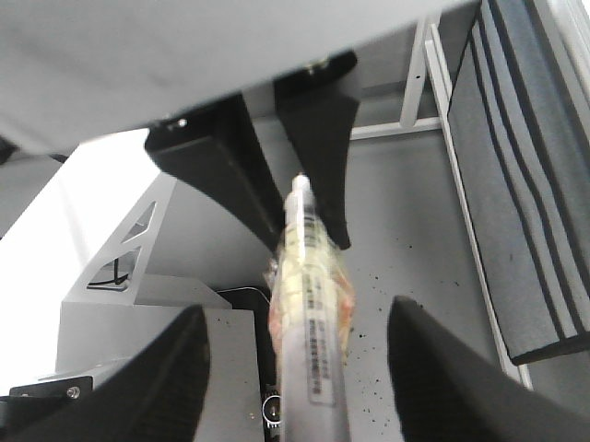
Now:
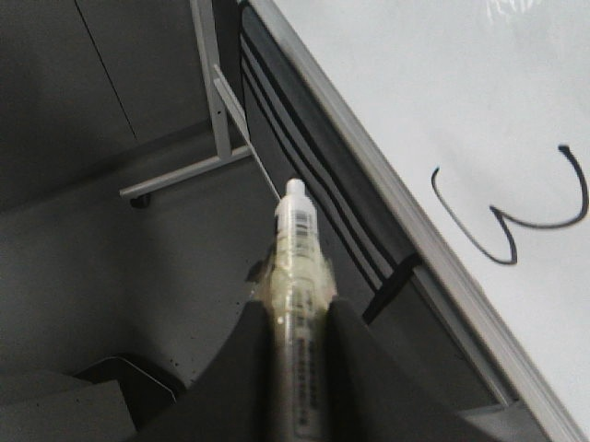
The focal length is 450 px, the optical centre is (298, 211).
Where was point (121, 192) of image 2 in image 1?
hidden
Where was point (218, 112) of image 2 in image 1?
[417, 77]
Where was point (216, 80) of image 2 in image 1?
[428, 42]
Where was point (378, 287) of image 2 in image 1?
[568, 335]
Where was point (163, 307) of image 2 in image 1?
hidden
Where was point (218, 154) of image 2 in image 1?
[400, 120]
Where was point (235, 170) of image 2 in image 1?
[413, 141]
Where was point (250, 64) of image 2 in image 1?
[483, 32]
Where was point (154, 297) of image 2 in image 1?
hidden
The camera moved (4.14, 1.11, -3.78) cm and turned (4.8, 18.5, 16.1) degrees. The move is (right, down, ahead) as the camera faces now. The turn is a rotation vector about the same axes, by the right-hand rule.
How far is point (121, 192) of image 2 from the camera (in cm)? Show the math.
Same point in image 1: hidden, so can't triangulate
Estimated depth ≈ 118.3 cm
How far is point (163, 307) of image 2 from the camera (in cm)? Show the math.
Same point in image 1: hidden, so can't triangulate
Estimated depth ≈ 110.7 cm
